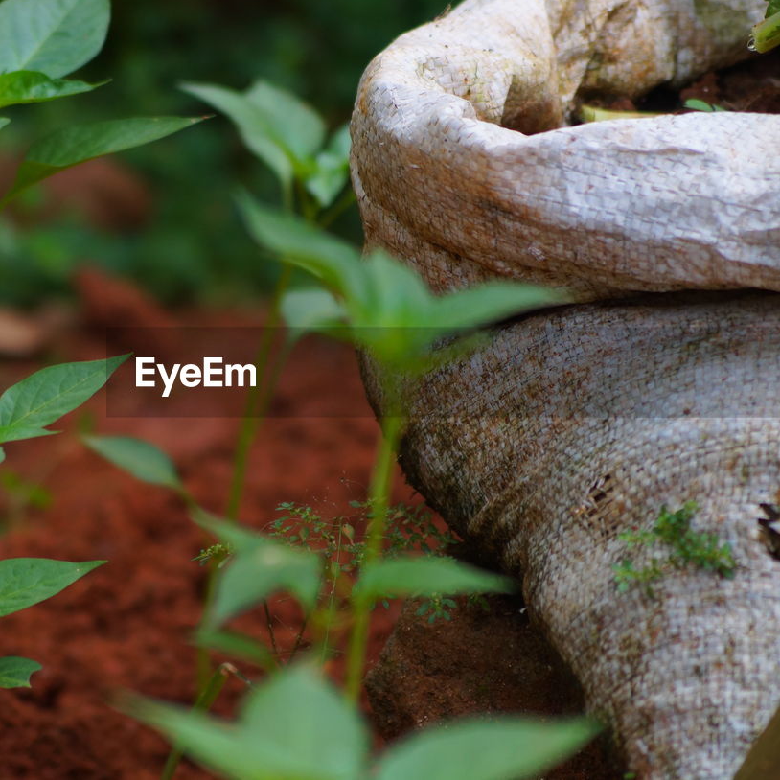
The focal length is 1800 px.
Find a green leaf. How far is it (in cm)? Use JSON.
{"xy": [92, 145], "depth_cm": 85.3}
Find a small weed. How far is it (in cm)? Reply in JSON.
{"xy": [678, 548], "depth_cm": 75.0}
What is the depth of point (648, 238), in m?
0.764
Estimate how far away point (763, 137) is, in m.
0.770
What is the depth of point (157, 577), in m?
1.223
